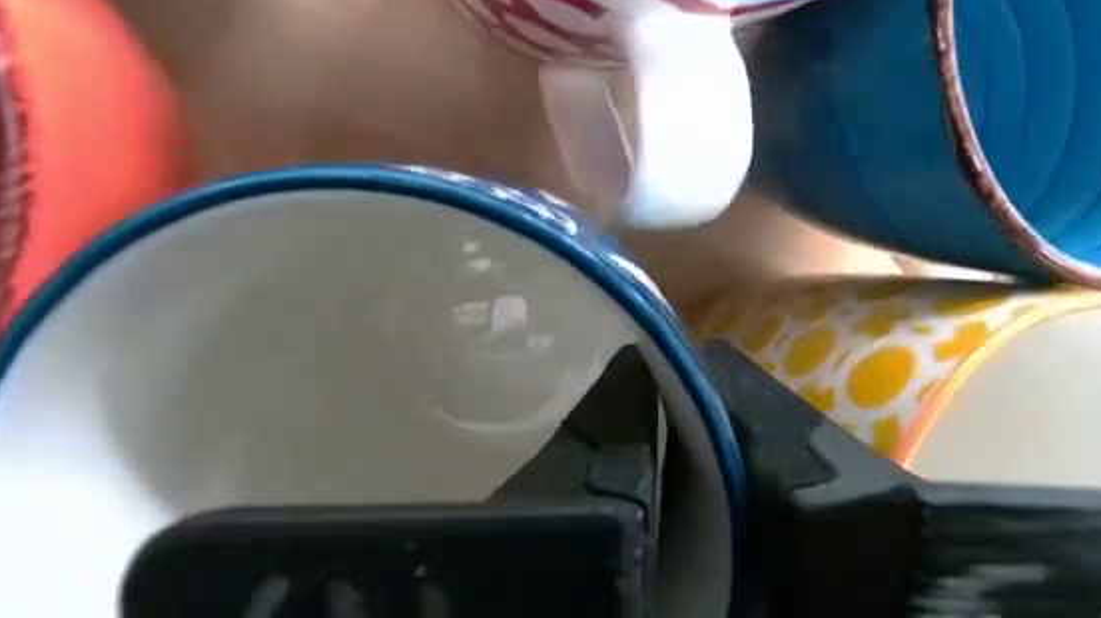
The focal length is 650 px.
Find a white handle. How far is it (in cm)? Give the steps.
Pixel: (657, 158)
Opposite edges: (628, 34), (689, 225)
Apparent size = √((689 - 628)² + (225 - 34)²) = 201 px
Physical size ≈ 2.9 cm
Distance from the camera = focal length × physical size / apparent size = 650 × 2.9 / 201 = 9.4 cm
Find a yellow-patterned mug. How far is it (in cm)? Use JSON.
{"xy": [1004, 381], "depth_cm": 10.3}
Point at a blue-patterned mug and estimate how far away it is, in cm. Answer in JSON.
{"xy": [998, 90], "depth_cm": 16.6}
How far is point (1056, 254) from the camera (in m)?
0.103
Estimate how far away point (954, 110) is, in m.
0.097
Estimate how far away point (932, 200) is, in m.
0.112
